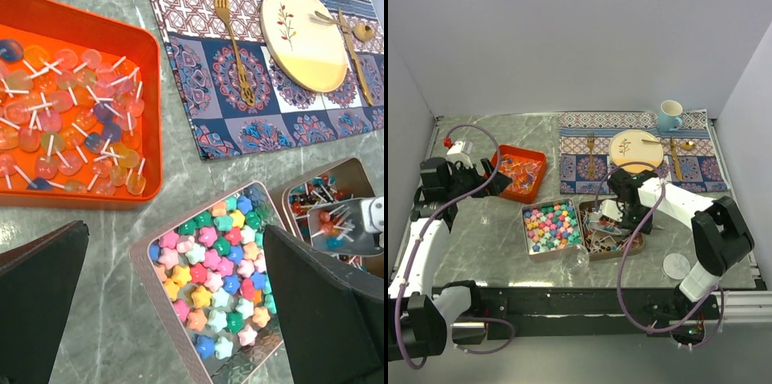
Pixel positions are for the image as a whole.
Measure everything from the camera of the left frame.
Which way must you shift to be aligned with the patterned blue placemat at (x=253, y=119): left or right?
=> right
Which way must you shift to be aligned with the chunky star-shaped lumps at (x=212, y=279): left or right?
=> right
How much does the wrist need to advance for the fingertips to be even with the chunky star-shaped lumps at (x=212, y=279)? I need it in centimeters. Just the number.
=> 7.0
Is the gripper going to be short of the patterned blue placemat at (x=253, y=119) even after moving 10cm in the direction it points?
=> Yes
